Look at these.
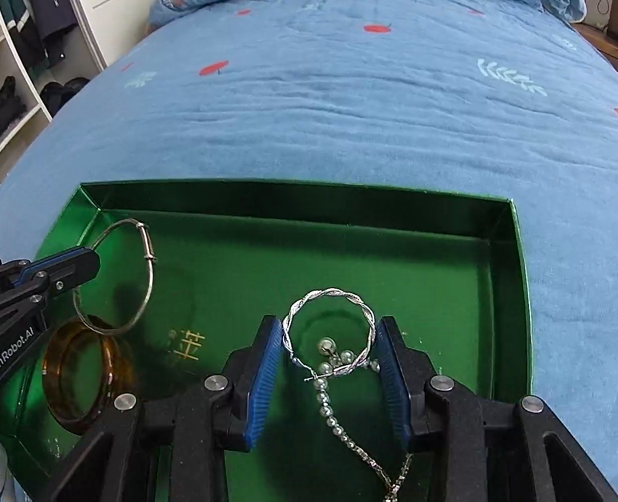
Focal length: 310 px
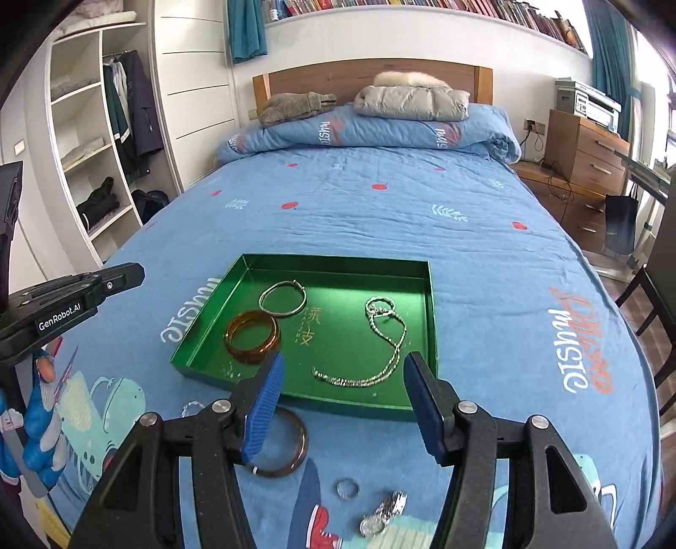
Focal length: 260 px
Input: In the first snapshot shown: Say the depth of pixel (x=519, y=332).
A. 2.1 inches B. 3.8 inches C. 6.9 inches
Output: B. 3.8 inches
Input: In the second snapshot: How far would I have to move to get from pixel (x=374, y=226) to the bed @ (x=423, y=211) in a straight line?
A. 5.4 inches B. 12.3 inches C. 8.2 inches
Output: A. 5.4 inches
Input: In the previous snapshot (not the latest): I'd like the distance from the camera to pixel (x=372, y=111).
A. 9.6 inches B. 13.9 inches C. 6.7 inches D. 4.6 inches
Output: A. 9.6 inches
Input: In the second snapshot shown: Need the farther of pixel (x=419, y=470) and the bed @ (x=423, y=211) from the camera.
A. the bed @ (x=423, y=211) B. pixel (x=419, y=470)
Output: A. the bed @ (x=423, y=211)
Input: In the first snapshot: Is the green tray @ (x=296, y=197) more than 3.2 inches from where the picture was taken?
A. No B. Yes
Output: B. Yes
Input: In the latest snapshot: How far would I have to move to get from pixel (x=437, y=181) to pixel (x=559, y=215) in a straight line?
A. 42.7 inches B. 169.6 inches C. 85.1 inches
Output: A. 42.7 inches
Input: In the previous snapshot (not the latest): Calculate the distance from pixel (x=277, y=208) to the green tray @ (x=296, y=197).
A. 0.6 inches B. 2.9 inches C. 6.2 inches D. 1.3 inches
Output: A. 0.6 inches
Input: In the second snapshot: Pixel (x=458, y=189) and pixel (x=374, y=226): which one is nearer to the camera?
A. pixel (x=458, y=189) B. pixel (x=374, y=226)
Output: B. pixel (x=374, y=226)
